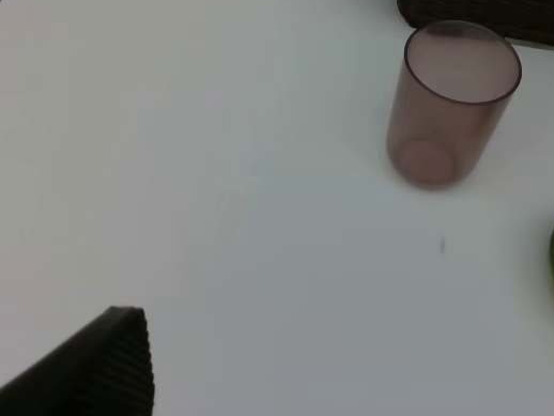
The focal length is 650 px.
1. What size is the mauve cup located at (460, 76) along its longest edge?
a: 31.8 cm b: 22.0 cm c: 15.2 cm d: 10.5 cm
d
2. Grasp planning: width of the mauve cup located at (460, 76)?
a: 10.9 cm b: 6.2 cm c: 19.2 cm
b
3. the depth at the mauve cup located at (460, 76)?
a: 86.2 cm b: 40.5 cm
b
